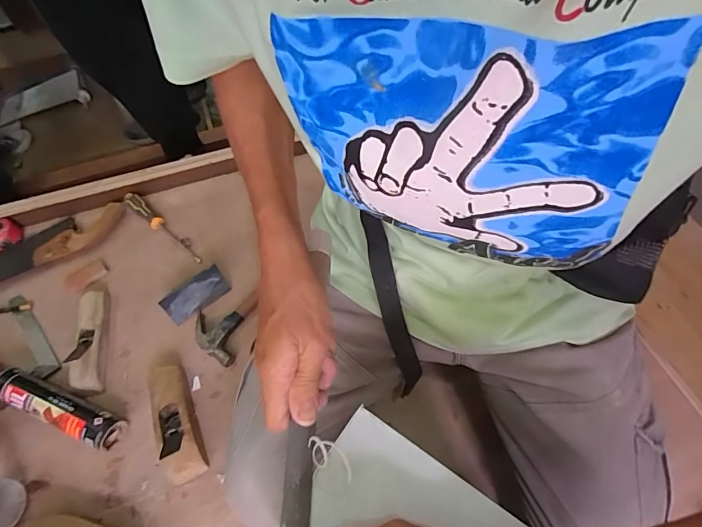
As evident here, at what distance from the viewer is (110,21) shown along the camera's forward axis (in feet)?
3.397

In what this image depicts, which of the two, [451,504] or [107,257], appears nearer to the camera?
[451,504]

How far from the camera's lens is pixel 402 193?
0.266 m

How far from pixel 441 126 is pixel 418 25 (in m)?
0.046

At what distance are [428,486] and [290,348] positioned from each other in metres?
0.138

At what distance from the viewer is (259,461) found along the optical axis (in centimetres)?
49.5

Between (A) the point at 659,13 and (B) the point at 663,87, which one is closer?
(A) the point at 659,13

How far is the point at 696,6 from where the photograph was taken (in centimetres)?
13.3

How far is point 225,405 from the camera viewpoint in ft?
2.237

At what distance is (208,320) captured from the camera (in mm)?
752

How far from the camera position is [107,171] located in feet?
4.737

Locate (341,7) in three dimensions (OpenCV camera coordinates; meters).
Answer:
(-0.004, -0.114, 0.189)

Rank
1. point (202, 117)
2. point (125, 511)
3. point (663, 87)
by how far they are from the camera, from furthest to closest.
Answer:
point (202, 117) > point (125, 511) > point (663, 87)

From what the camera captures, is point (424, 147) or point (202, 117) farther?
point (202, 117)

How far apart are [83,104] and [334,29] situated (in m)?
1.908

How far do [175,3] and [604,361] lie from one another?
1.583 feet

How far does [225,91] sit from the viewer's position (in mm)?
373

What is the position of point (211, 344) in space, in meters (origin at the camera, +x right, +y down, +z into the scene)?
(-0.235, 0.136, 0.714)

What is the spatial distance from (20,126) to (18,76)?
22.2 cm

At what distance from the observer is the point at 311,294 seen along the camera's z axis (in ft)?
1.025

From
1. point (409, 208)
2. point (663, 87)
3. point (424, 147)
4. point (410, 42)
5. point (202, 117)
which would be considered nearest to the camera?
point (663, 87)

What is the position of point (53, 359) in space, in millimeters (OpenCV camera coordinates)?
(-511, 164, 726)

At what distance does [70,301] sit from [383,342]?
637 millimetres
